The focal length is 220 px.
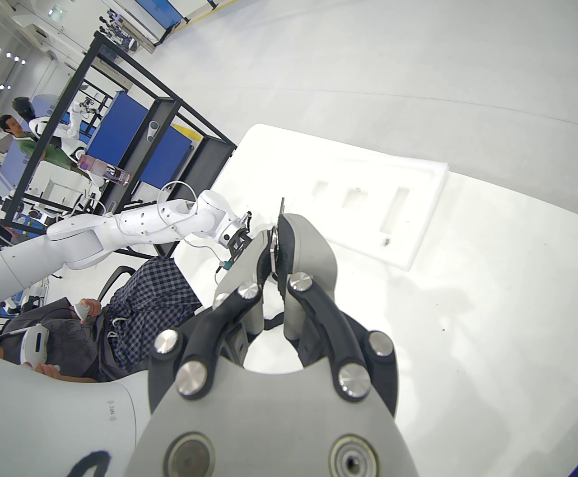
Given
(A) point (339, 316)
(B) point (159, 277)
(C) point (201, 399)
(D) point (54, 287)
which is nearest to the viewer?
(C) point (201, 399)

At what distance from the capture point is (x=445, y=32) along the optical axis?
1.146 m

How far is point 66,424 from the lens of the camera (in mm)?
286

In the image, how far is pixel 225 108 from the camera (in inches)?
85.86

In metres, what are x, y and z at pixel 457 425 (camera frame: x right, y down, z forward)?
(0.265, 0.300, 0.291)

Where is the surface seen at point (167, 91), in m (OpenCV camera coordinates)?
(-0.455, -0.532, 0.812)

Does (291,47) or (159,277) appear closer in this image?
(159,277)

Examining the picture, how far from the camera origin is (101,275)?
252.6 cm

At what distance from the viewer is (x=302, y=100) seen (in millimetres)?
1607

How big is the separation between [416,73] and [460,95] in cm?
30.7

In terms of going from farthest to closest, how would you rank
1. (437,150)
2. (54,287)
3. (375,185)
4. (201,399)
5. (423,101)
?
(54,287), (423,101), (437,150), (375,185), (201,399)

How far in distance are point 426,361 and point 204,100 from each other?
3.033m

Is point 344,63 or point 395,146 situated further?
point 344,63

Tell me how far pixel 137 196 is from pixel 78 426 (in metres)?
2.912

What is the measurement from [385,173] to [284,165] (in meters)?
0.301

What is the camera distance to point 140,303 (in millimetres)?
827

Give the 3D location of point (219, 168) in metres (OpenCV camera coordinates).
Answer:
(-0.361, -0.334, 1.198)

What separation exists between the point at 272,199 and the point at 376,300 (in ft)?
1.242

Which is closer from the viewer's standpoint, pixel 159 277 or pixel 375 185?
pixel 375 185

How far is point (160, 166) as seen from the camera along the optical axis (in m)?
2.013

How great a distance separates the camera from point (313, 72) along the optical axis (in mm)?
1640

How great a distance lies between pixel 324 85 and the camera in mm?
1534

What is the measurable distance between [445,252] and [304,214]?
29.1 centimetres
